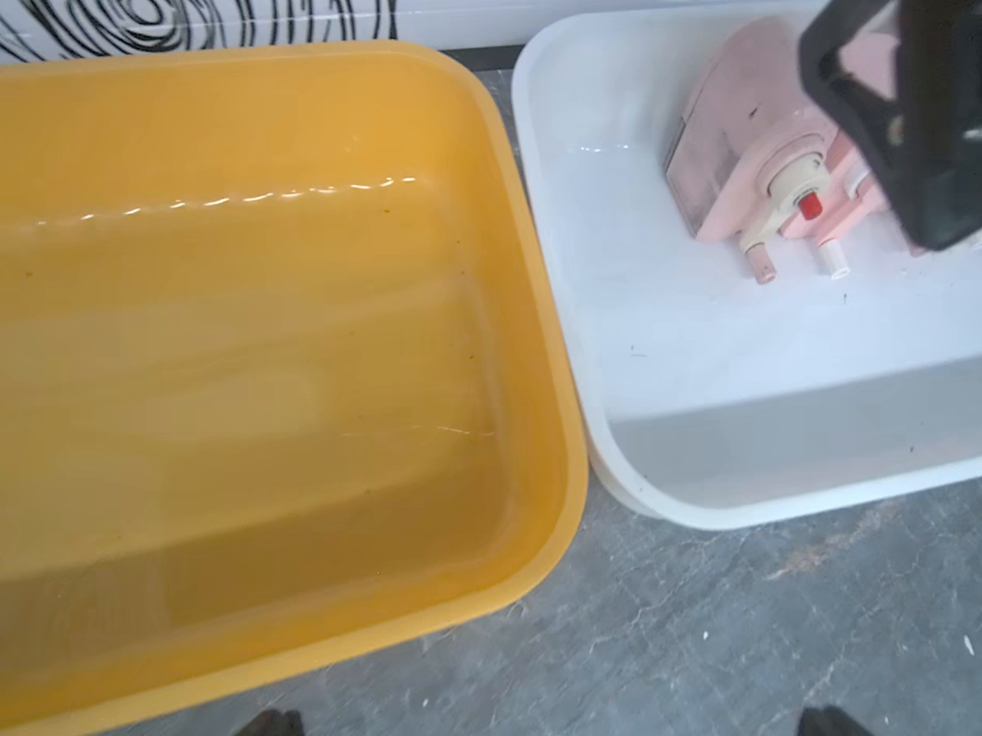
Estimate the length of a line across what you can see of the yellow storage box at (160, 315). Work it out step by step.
Real span ~ 24.9 cm
Edges: (138, 58), (195, 704)
Span in the image = sqrt((195 - 138)**2 + (704 - 58)**2) = 649 px
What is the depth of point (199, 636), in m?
0.234
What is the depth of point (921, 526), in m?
0.294
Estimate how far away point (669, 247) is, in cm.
31.7
